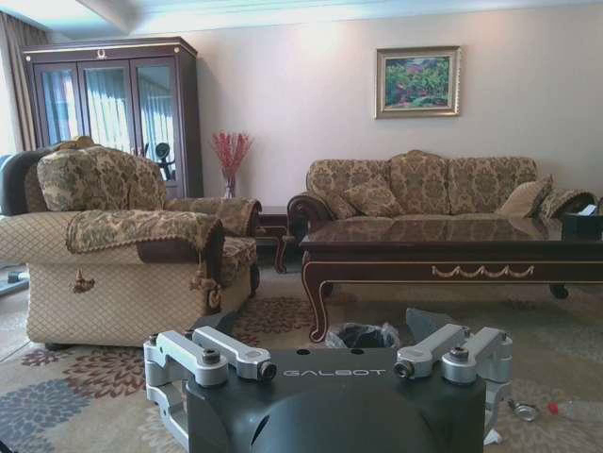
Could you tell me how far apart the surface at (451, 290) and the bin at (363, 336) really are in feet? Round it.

4 ft

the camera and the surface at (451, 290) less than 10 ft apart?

Yep

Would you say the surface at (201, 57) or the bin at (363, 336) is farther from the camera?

The surface at (201, 57)

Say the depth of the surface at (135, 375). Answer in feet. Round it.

5 ft

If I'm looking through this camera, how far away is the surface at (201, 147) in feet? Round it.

13 ft

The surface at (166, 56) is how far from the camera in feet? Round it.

11 ft

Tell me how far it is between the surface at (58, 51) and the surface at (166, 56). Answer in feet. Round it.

3 ft

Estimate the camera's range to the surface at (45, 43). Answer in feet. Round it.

13 ft

